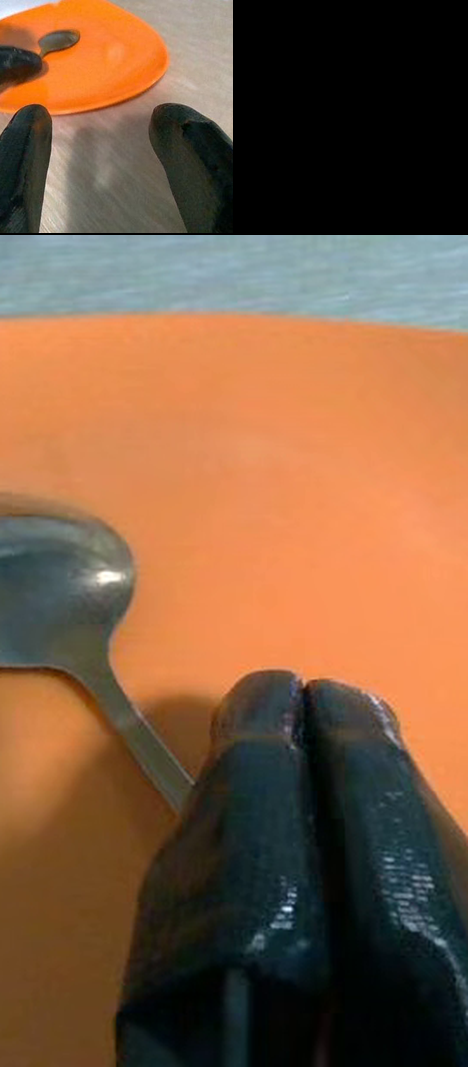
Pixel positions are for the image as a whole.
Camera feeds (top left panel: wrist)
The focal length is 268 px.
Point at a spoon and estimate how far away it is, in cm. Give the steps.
Pixel: (59, 39)
Edge pixels: (39, 47), (79, 33)
Size in the image = √((79 − 39)² + (47 − 33)²) = 42 px
Actual size ≈ 4.9 cm
Depth = focal length × actual size ÷ size in the image = 268 × 4.9 ÷ 42 = 31.3 cm
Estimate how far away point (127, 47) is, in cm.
28.0
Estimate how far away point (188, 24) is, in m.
0.322
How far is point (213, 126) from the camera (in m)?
0.076
